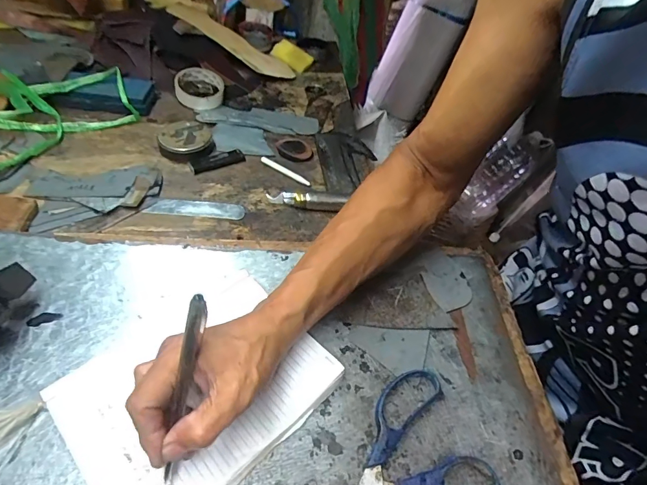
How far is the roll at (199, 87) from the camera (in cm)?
72.0
